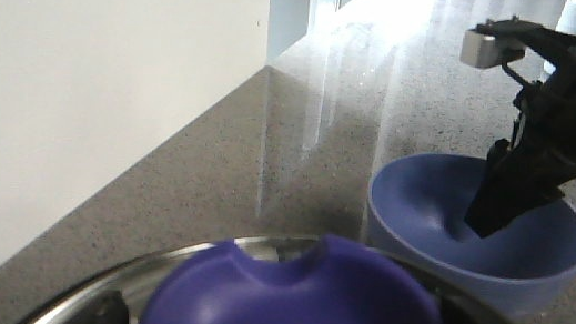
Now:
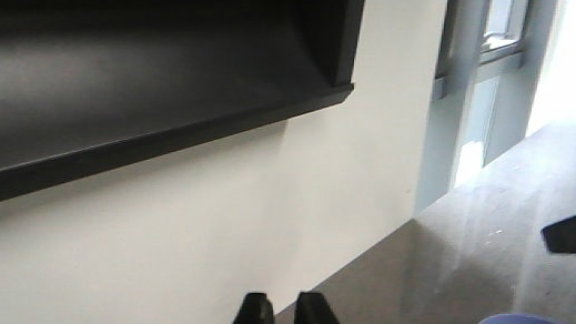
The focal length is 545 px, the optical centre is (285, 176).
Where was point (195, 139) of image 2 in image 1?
out of view
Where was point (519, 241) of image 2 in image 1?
[398, 78]
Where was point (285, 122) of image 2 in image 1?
out of view
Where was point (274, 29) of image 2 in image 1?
out of view
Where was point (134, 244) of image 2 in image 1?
out of view
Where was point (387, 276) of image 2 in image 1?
[239, 139]
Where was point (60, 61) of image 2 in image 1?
out of view
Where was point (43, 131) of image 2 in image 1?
out of view
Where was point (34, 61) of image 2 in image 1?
out of view
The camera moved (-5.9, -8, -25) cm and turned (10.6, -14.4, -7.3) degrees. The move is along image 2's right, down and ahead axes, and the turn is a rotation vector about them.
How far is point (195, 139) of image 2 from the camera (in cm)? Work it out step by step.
In image 1: out of view, so can't triangulate
Estimated depth ≈ 42.1 cm
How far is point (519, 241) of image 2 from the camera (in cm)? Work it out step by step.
In image 1: (398, 78)
Lens distortion: small
Without the rotation = (398, 78) rotated by (-10.6, 14.4, 7.3) degrees = (556, 201)
Disparity in y = 201 − 241 = -40 px
Pixels from centre = 201 − 176 = 25 px
Depth = (focal length × move down − pixels from centre × move ahead) / disparity = (545 × (-8) − 25 × (-25)) / (-40) = (-4360 − (-625)) / (-40) = -3735 / (-40) = 93.4 cm
